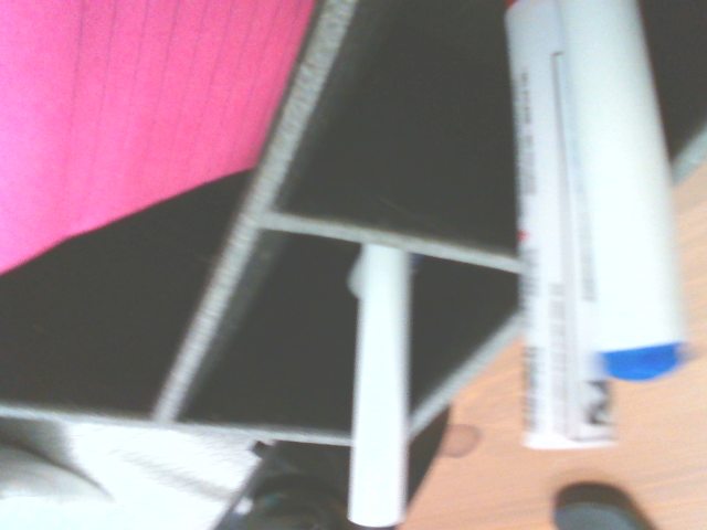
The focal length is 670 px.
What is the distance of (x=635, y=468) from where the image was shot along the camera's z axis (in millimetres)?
308

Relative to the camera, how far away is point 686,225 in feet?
0.722

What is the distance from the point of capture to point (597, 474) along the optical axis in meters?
0.317

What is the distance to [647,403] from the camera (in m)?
0.277

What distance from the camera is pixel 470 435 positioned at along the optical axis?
12.48 inches

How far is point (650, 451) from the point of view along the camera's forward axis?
29.8 cm

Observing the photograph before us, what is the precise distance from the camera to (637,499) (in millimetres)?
321

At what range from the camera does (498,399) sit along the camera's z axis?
29.3 centimetres

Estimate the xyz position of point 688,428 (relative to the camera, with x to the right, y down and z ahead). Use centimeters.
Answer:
(13.9, 7.1, 28.2)

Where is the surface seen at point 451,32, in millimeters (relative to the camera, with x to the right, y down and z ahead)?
(26, -62, 183)

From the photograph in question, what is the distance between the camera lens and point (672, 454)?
295 millimetres
